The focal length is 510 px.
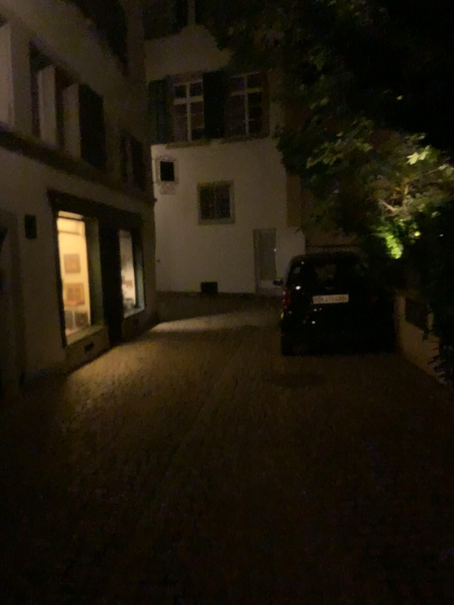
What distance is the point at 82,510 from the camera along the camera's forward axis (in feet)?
10.3

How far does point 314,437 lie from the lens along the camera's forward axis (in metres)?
4.16

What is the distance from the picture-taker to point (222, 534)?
2822 mm

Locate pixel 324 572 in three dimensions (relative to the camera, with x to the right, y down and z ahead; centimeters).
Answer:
(47, 132, 244)

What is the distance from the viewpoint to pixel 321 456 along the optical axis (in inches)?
149

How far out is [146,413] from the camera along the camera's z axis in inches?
194

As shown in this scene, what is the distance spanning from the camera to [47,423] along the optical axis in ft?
15.3

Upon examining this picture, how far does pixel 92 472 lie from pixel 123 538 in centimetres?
92

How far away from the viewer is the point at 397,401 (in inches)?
194

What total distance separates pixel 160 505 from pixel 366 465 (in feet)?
4.77

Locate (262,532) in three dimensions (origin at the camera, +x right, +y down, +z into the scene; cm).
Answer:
(20, 131, 282)

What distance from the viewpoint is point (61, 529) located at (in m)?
2.90

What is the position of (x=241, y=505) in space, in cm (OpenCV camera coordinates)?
(9, 129, 312)

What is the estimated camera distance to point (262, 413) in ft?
15.9
